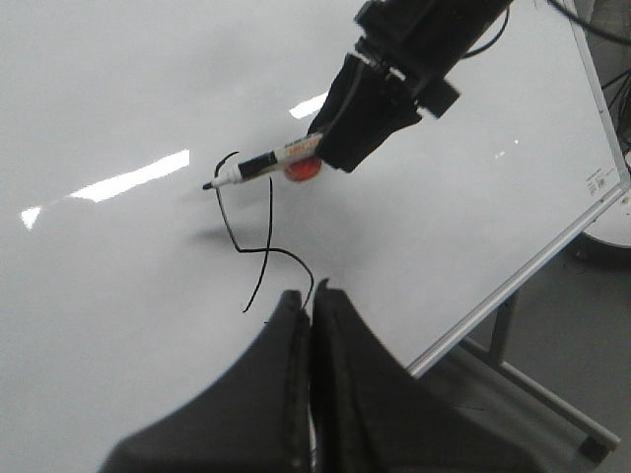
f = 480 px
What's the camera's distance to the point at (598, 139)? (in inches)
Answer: 27.7 in
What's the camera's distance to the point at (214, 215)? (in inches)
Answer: 15.7 in
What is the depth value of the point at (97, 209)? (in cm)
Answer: 35.3 cm
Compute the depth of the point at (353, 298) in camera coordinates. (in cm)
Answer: 46.6 cm
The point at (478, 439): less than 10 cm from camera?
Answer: Yes
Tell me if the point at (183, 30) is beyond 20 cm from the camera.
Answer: Yes
